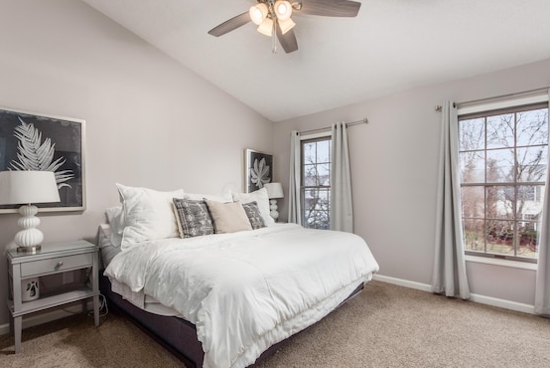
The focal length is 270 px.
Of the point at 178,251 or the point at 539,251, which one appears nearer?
the point at 178,251

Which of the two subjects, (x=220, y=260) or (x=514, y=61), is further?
(x=514, y=61)

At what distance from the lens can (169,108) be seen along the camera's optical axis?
11.0 ft

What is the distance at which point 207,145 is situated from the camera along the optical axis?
3.74m

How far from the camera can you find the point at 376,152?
3.43 metres

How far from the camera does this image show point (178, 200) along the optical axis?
262 cm

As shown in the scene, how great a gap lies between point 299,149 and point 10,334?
11.9 ft

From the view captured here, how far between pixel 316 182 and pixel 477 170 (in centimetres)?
202

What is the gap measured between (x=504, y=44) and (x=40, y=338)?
4.53 meters

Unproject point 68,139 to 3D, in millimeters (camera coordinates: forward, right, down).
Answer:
(2577, -1895, -401)

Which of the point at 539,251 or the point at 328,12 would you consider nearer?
the point at 328,12

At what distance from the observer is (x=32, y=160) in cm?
240

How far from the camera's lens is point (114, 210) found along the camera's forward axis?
2.64m

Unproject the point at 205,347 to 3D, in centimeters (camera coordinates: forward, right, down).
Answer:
(133, -34, 80)

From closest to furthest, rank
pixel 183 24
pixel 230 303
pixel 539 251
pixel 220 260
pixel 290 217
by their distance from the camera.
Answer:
1. pixel 230 303
2. pixel 220 260
3. pixel 539 251
4. pixel 183 24
5. pixel 290 217

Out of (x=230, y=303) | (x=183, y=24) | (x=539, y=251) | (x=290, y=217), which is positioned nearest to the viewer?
(x=230, y=303)

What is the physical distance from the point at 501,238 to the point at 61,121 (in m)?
4.39

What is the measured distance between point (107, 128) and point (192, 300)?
2.18 metres

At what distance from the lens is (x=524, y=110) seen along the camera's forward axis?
258 centimetres

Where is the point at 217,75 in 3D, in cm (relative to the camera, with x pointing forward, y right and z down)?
(361, -74, -141)

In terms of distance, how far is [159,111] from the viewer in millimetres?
3250

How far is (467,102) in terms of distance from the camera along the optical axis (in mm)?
2775

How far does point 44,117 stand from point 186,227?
1.55 meters
